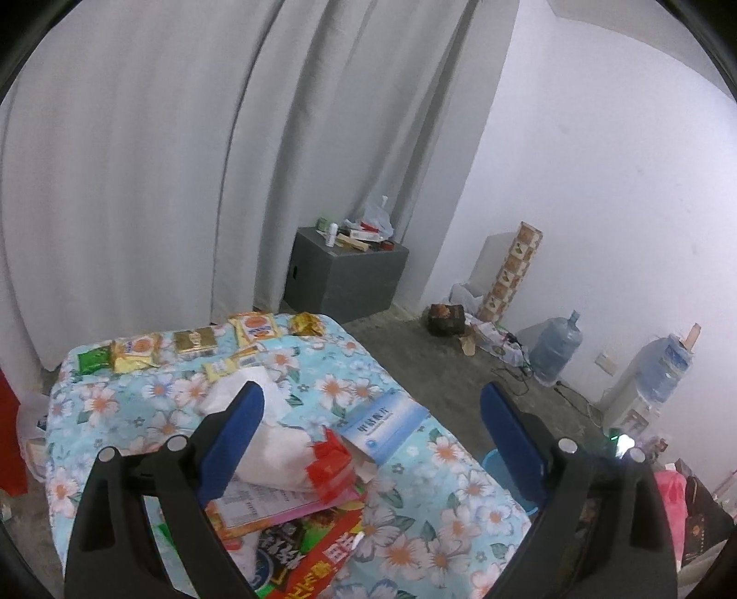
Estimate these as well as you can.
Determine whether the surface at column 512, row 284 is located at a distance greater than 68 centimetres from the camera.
yes
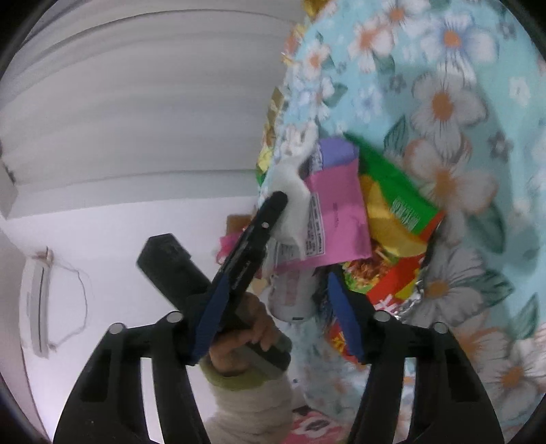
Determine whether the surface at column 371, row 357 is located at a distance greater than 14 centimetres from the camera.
no
